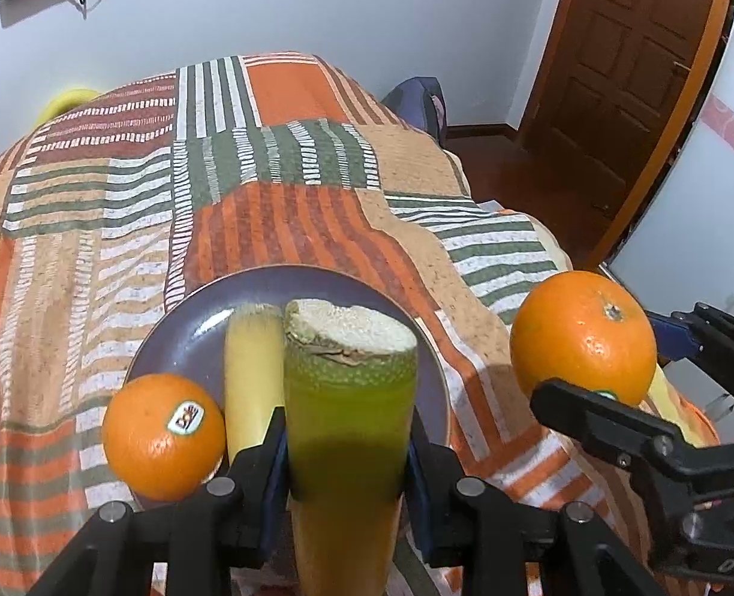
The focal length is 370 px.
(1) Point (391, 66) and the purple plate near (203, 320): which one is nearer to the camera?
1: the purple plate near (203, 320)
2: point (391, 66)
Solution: 1
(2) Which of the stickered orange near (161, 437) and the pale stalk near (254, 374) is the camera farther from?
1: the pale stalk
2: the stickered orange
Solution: 1
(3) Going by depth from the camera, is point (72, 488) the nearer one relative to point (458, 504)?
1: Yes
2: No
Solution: 2
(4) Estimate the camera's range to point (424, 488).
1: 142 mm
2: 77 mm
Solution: 2
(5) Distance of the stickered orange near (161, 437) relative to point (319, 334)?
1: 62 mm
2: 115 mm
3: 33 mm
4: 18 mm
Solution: 2
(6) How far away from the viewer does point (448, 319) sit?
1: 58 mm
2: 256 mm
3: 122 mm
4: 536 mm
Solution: 2
